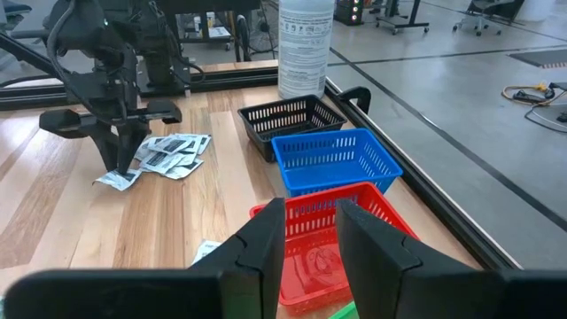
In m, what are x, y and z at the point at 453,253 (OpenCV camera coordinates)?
(0.197, 0.110, 0.332)

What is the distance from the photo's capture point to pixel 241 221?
0.366 metres

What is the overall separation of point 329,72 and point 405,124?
1104 mm

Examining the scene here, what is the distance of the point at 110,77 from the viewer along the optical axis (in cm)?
38.1

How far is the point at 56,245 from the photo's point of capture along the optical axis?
331mm

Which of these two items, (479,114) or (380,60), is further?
(380,60)

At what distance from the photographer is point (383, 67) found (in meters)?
3.078

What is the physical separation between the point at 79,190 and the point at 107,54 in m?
0.193

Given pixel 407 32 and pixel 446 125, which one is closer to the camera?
pixel 446 125

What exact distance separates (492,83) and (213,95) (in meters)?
3.094

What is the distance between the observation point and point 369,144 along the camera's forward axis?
1.402 ft

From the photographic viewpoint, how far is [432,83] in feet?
9.040

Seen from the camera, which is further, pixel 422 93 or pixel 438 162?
pixel 422 93

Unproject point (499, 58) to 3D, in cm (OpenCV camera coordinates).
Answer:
(251.1, -117.2, 331.4)

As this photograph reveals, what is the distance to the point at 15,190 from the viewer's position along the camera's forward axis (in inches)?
15.76

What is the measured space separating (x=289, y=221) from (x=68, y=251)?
0.256m

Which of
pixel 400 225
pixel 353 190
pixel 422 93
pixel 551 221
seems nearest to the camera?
pixel 400 225

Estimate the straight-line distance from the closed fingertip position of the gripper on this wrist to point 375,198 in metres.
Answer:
0.247

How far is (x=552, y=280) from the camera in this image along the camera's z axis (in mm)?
35

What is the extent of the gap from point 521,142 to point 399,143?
2.876 ft

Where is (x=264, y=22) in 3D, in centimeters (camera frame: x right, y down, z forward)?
(-21.4, -151.3, 316.2)

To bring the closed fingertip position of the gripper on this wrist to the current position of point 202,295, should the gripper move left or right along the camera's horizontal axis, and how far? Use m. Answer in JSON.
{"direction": "left", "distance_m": 0.021}

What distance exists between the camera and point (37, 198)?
390 millimetres

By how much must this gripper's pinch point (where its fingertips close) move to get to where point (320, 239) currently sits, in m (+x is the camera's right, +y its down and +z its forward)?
(0.033, 0.078, 0.235)

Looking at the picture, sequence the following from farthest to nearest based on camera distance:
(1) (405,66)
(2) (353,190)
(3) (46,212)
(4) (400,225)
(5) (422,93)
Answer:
1. (1) (405,66)
2. (5) (422,93)
3. (3) (46,212)
4. (2) (353,190)
5. (4) (400,225)

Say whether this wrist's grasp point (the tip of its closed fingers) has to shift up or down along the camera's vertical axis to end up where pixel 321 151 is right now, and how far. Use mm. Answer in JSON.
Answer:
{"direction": "up", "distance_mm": 30}

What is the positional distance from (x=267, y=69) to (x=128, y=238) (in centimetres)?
52.7
